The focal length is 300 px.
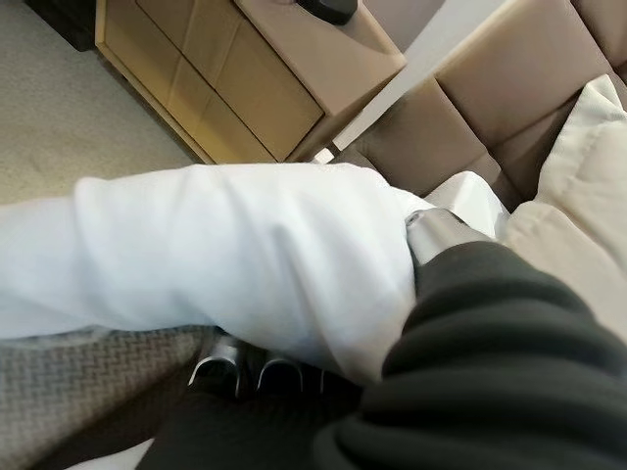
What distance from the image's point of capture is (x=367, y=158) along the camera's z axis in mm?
670

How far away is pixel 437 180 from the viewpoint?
61.0cm

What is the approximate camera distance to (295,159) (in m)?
0.490

